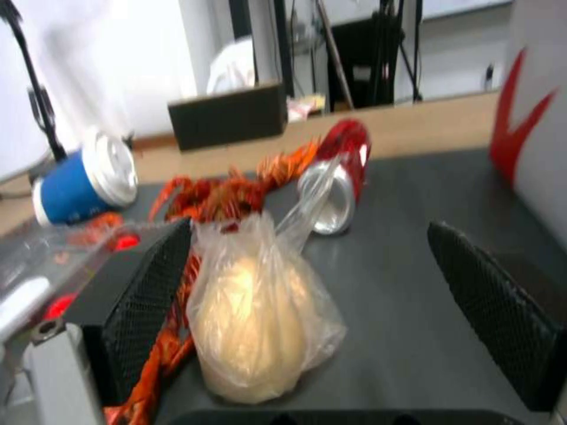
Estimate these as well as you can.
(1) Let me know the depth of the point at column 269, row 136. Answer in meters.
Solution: 0.584 meters, roughly.
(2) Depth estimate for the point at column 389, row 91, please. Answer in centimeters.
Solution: About 198.1 centimeters.
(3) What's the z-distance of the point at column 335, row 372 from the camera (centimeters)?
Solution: It's 17.7 centimeters away.
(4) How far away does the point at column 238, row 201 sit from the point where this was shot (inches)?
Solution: Its depth is about 12.7 inches.
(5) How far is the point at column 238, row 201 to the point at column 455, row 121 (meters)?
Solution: Roughly 0.371 meters in a straight line.
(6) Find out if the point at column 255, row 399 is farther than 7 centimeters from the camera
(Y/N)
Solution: Y
